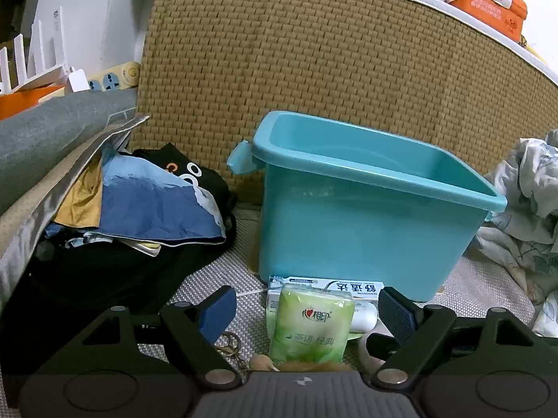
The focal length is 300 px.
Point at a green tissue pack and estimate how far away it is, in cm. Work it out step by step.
Location: (314, 319)
Edges: (275, 323), (348, 334)
Span in pixels = sqrt((348 - 275)^2 + (334 - 323)^2) = 74 px
Physical span: about 5.3 cm
Depth = focal length * physical span / span in pixels = 300 * 5.3 / 74 = 21.5 cm
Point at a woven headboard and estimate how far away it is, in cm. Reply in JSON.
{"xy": [241, 43], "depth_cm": 40.3}
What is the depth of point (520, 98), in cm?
46.6
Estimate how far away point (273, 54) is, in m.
0.416
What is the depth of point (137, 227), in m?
0.265
